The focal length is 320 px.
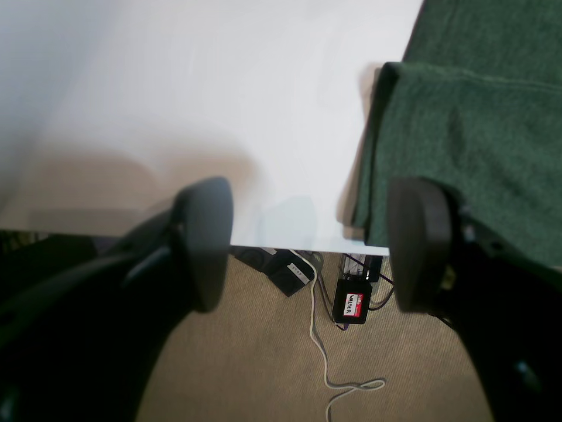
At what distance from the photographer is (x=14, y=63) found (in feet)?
0.503

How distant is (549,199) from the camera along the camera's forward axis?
16.5 centimetres

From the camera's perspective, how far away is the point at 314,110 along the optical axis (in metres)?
0.158

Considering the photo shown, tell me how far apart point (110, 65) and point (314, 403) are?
1264 millimetres

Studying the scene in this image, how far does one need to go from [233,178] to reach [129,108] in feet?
0.186

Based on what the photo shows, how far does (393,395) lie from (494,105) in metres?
1.272

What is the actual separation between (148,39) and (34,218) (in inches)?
4.05

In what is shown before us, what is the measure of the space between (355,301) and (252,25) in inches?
35.03

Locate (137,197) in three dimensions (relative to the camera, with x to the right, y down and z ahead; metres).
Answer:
(-0.071, -0.006, 0.168)

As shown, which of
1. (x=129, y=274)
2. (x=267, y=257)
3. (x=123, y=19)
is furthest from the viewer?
(x=267, y=257)

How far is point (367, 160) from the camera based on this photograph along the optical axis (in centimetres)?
15.8

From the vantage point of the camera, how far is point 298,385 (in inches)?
44.03

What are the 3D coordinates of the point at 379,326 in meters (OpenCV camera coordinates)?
(0.342, 0.398, 1.063)

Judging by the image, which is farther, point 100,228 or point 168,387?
point 168,387

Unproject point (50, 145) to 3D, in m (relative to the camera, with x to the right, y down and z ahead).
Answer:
(-0.108, -0.031, 0.162)

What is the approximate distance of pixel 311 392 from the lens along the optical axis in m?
1.127

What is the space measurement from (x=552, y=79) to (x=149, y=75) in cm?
20.4

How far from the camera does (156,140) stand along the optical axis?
6.36 inches

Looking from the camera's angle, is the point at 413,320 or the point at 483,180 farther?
the point at 413,320

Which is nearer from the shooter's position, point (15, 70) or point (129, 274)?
point (129, 274)

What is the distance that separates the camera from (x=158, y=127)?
0.160 m

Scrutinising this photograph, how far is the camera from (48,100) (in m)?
0.157

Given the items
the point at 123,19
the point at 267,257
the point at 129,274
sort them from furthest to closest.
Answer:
the point at 267,257 → the point at 123,19 → the point at 129,274
